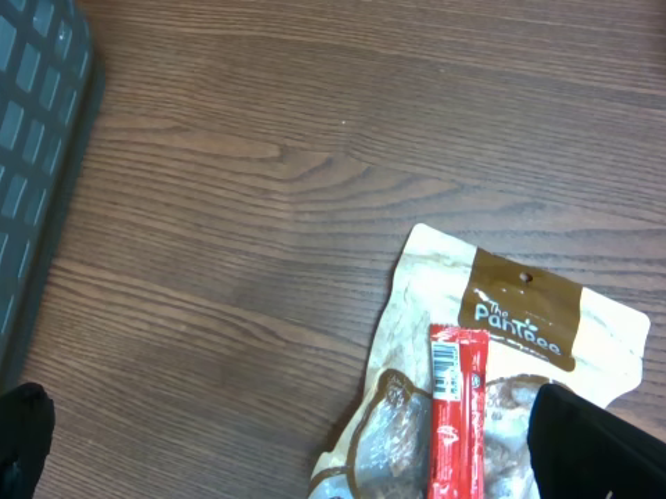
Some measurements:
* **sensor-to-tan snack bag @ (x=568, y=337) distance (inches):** 10.6
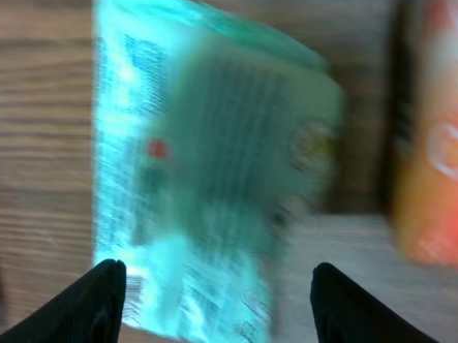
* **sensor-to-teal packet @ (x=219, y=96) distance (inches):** 4.3
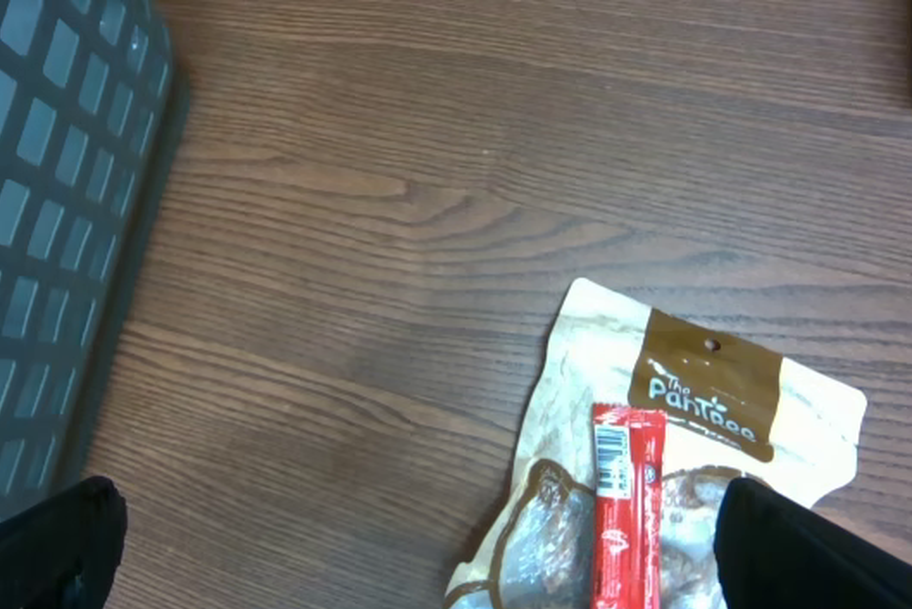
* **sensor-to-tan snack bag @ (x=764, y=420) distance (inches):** 10.6
